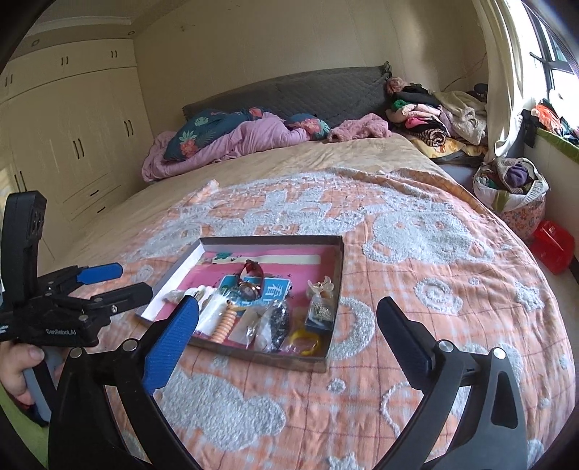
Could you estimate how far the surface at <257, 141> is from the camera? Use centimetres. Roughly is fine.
143

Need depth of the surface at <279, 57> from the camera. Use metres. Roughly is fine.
1.67

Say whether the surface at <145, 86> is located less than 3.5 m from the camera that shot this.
Yep.

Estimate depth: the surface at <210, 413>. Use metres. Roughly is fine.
0.19

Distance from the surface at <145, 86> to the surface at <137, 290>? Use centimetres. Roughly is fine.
327

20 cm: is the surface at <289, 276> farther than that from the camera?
Yep.

